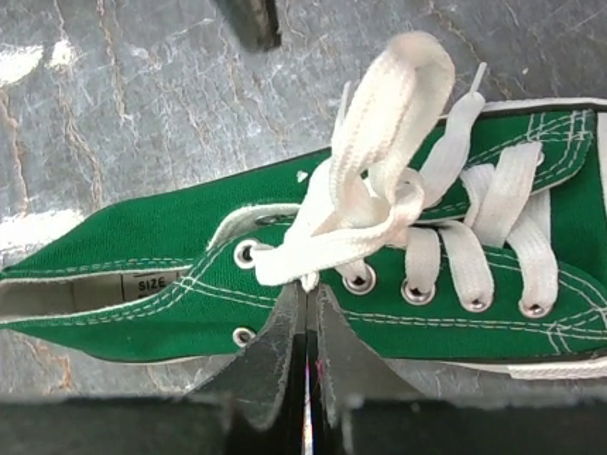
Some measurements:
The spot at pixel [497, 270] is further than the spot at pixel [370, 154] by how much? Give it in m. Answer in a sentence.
From the viewpoint, the spot at pixel [497, 270] is farther than the spot at pixel [370, 154] by approximately 0.042 metres.

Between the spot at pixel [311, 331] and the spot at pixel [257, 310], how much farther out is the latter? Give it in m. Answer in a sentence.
The distance from the camera to the spot at pixel [257, 310] minus the distance to the spot at pixel [311, 331] comes out to 0.057 metres.

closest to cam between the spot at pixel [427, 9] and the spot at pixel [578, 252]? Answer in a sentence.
Of the spot at pixel [427, 9] and the spot at pixel [578, 252], the camera is closer to the spot at pixel [578, 252].

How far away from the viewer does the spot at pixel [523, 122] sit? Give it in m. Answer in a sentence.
The spot at pixel [523, 122] has a depth from the camera of 0.180 metres.

